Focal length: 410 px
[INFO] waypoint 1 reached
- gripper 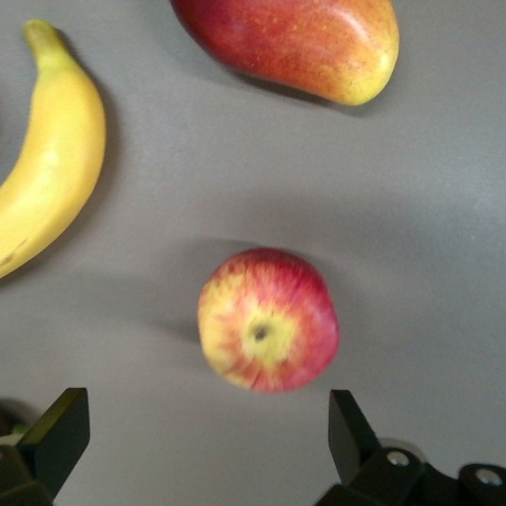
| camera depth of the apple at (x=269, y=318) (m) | 0.192 |
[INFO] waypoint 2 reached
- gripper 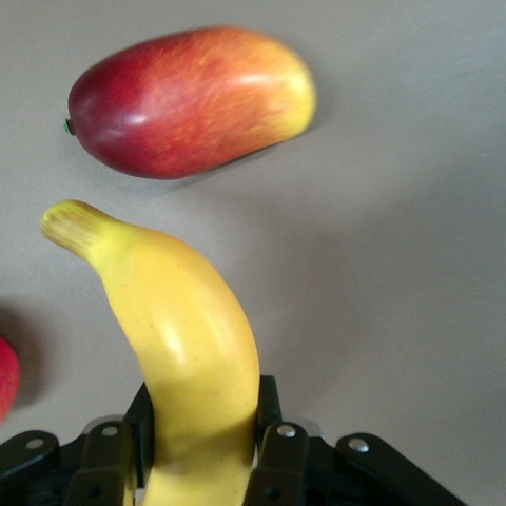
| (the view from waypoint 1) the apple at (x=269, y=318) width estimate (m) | 0.065 |
